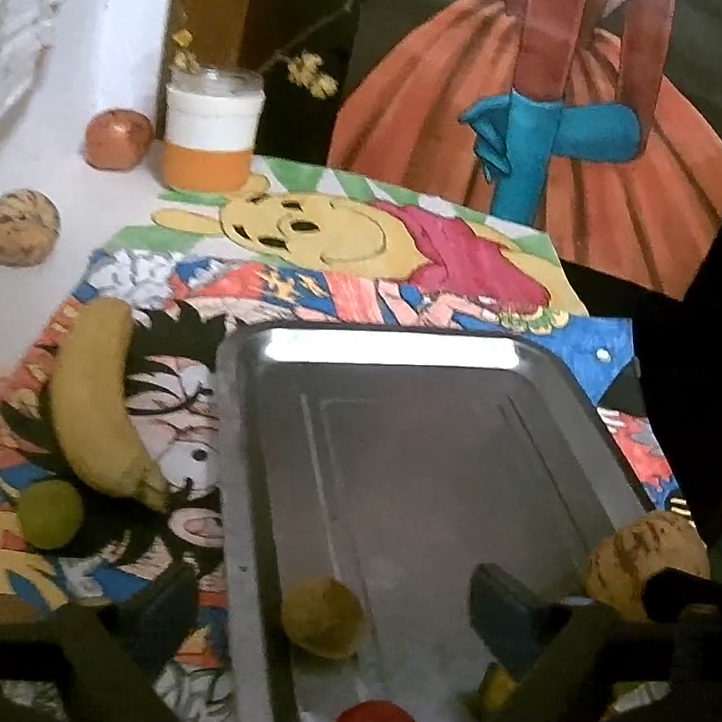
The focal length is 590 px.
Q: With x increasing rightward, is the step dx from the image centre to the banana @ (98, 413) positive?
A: no
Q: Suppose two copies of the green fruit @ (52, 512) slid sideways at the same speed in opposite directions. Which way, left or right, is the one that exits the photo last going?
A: right
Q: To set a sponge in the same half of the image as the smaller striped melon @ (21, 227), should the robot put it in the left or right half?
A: left
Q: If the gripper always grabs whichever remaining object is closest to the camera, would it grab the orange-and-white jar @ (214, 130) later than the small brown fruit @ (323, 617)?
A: yes
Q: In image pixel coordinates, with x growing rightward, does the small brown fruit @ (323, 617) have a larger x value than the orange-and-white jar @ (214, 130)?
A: yes
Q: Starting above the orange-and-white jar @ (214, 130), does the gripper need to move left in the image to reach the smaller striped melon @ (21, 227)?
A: yes
